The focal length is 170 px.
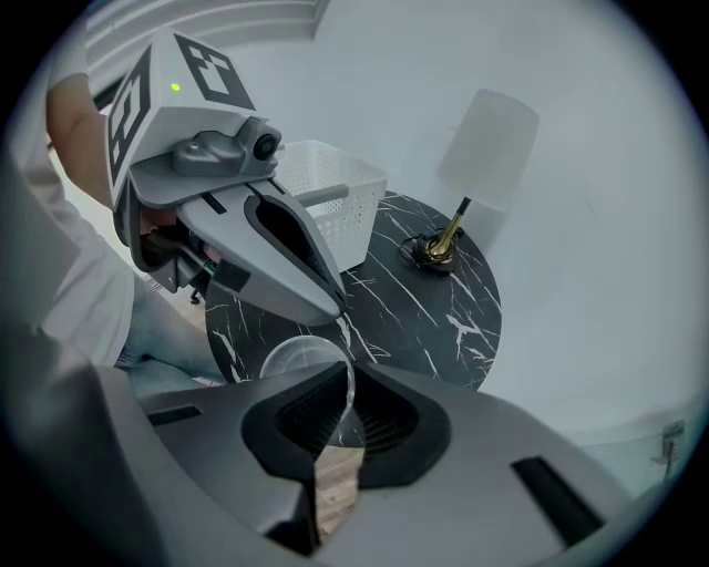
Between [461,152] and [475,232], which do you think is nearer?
[461,152]

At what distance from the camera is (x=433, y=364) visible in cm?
27.9

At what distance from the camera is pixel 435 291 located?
373 mm

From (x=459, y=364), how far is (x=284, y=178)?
633 millimetres

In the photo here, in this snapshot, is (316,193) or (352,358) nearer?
(316,193)

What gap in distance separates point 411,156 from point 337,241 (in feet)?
1.823

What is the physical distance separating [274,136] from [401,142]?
28.67 inches

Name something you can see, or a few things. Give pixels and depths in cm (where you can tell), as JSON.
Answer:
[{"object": "clear cup", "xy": [297, 360]}, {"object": "round black marble table", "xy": [428, 316], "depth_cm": 33.7}]

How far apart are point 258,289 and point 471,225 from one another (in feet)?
2.040

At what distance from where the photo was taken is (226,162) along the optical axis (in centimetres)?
5.7

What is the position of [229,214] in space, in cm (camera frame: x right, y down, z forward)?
(-5.6, -3.0, 6.1)

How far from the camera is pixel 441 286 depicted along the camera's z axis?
384 mm

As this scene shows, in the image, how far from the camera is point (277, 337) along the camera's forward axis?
295 millimetres

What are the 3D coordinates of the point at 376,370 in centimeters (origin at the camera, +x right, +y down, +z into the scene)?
(1.2, 5.3, 9.4)

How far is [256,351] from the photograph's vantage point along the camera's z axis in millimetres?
275

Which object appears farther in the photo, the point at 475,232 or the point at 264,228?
the point at 475,232

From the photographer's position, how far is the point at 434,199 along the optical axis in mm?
562

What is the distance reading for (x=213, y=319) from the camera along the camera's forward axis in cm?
30.0
